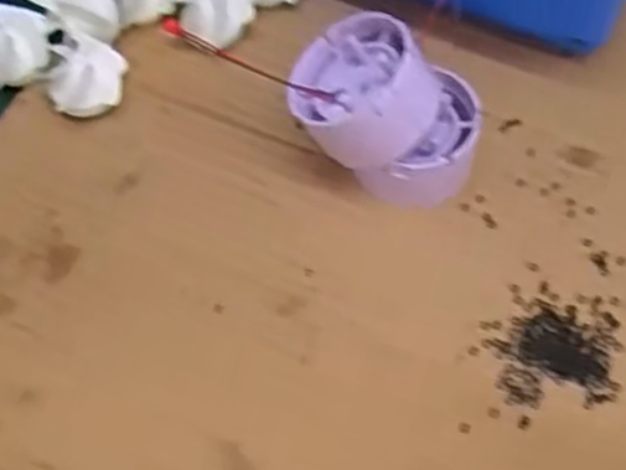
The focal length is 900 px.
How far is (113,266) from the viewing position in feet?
1.073

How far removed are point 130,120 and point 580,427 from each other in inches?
8.16

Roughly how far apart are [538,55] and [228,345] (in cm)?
17.1

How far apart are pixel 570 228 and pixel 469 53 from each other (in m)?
0.086

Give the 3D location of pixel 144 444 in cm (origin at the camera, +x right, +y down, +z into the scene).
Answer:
(-5.6, 6.9, 29.2)

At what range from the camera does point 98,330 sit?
1.030ft

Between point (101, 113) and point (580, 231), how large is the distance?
0.190 m

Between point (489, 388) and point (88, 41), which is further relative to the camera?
point (88, 41)

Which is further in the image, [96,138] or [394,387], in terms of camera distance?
[96,138]

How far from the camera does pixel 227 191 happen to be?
13.55 inches

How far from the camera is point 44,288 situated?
322 mm

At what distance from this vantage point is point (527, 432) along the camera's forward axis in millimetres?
288

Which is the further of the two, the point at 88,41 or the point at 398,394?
the point at 88,41

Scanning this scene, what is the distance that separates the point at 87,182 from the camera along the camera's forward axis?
34.6 cm

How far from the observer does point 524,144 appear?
344 mm

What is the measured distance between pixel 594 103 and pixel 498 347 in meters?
0.110

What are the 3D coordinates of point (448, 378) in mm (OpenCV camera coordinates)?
(45, 48, 300)

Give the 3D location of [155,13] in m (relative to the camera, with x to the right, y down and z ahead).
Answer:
(-0.064, -0.090, 0.375)

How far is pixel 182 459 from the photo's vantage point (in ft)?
0.943

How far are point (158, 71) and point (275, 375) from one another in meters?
0.145

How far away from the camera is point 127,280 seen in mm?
324
